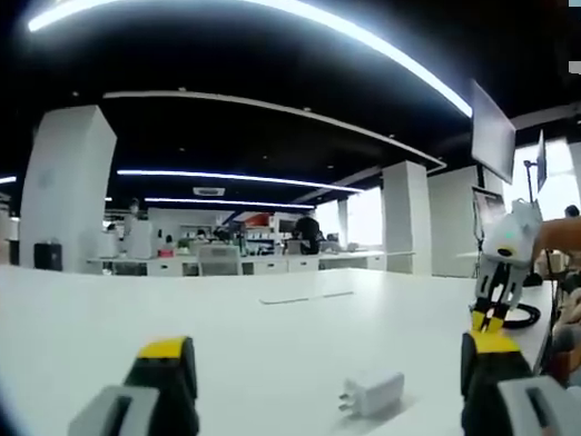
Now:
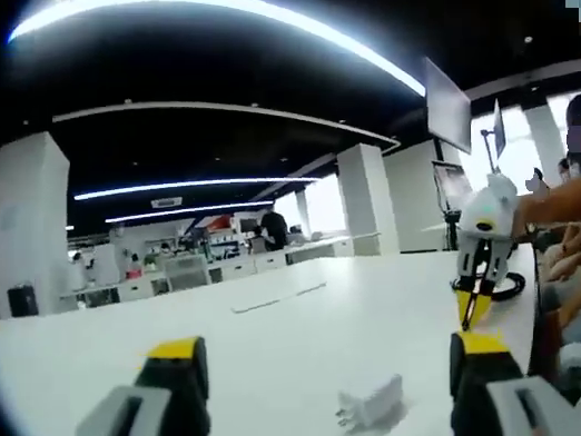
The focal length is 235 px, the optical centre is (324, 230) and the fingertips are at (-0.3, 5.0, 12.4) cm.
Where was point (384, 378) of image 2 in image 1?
[388, 374]
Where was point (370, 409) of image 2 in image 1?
[370, 399]
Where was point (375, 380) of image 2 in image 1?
[379, 375]
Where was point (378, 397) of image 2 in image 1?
[378, 390]
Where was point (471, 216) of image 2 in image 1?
[494, 240]
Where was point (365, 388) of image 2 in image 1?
[369, 380]
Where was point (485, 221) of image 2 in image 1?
[507, 248]
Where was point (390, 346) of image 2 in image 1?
[402, 353]
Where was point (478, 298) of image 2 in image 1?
[491, 322]
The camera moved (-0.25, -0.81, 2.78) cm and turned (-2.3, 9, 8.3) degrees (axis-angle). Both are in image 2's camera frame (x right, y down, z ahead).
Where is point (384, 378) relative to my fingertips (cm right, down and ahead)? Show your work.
Same point in image 1: (388, 374)
Lens distortion: too large to triangulate
Estimated depth ≈ 16.1 cm
Right of the camera ≈ 4.9 cm
Down from the camera ≈ 12.1 cm
Offset = (right, down, depth) − fingertips = (4.9, 12.1, 16.1) − (-0.3, 5.0, 12.4) = (5.2, 7.1, 3.7) cm
Would the fingertips close on that exact spot? no
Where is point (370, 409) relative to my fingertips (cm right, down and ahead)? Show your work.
Same point in image 1: (370, 399)
Lens distortion: too large to triangulate
Estimated depth ≈ 13.9 cm
Right of the camera ≈ 3.5 cm
Down from the camera ≈ 13.7 cm
Offset = (right, down, depth) − fingertips = (3.5, 13.7, 13.9) − (-0.3, 5.0, 12.4) = (3.8, 8.7, 1.5) cm
Would the fingertips close on that exact spot? no
